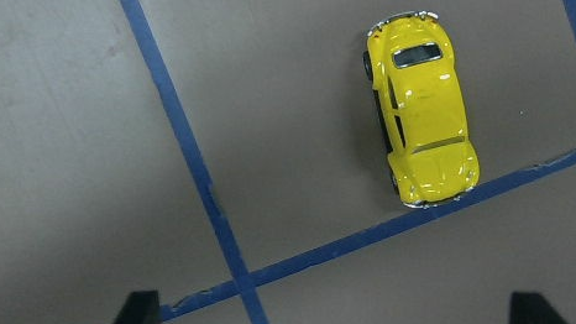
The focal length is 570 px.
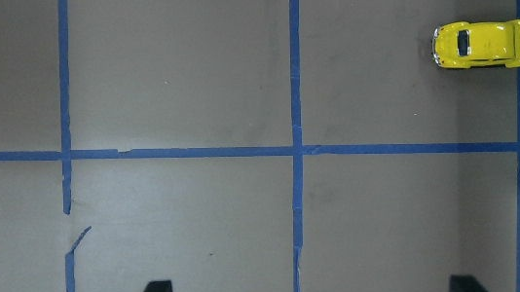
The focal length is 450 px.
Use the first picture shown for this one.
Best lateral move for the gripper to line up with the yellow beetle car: right.
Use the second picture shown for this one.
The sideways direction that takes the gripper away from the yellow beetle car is left.
